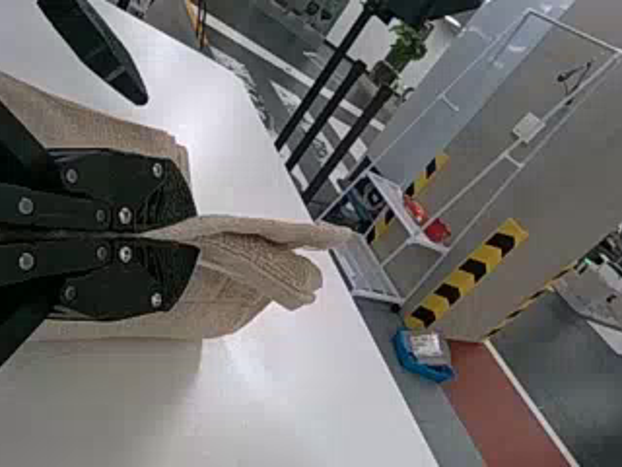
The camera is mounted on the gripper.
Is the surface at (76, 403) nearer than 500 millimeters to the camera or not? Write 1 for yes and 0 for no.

1

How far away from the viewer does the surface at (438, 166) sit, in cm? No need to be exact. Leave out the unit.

241

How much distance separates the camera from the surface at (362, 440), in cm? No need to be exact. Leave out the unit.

33

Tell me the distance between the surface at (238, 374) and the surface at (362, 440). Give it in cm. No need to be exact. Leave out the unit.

11

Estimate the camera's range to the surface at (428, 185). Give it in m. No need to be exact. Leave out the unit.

2.44

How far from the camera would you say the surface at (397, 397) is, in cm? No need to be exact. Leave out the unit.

40

